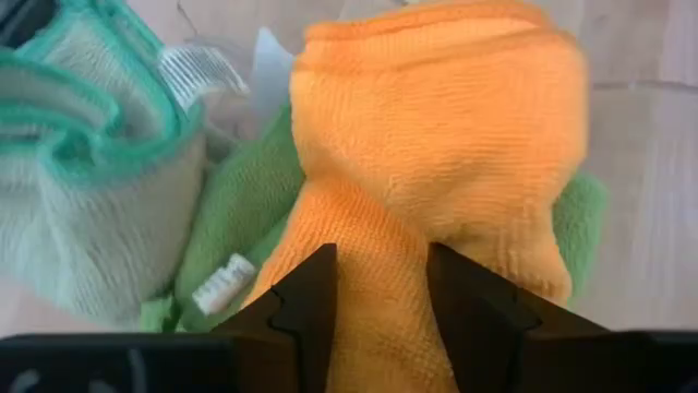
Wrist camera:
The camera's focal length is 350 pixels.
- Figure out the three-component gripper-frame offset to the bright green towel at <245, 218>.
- Left by 4.8 centimeters; up by 0.6 centimeters; forward by 1.8 centimeters.
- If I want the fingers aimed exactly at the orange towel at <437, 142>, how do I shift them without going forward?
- Right by 1.2 centimeters; up by 3.8 centimeters.
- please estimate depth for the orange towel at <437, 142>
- 9.1 centimeters.
